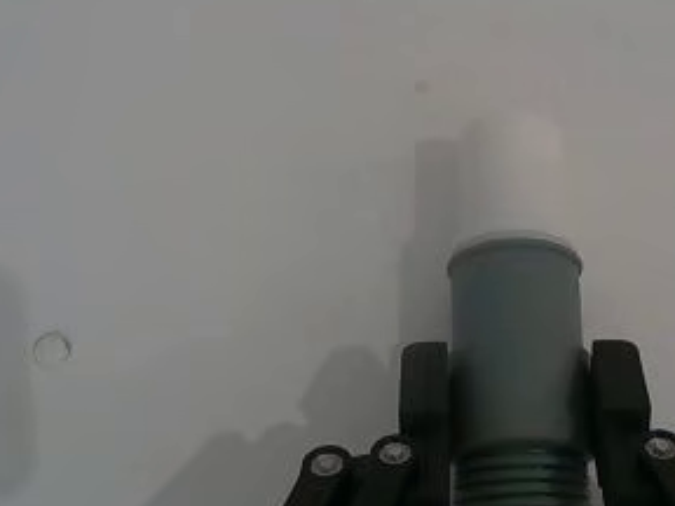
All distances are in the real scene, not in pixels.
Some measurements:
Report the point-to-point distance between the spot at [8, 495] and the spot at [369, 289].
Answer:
0.077 m
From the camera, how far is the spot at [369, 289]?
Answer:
0.189 m
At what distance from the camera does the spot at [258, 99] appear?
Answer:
0.202 m
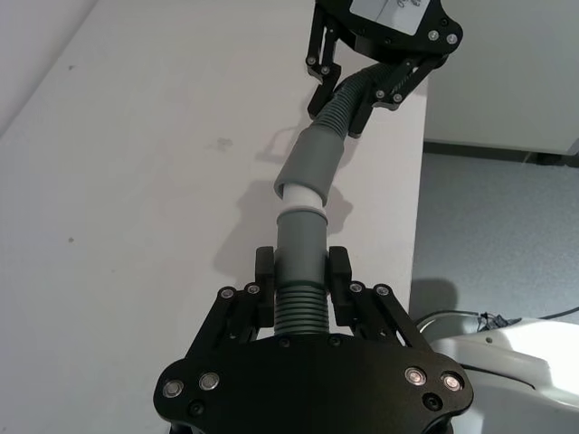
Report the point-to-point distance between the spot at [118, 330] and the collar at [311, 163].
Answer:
0.227 m
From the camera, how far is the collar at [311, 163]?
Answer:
0.187 m
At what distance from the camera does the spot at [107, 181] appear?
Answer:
0.382 m
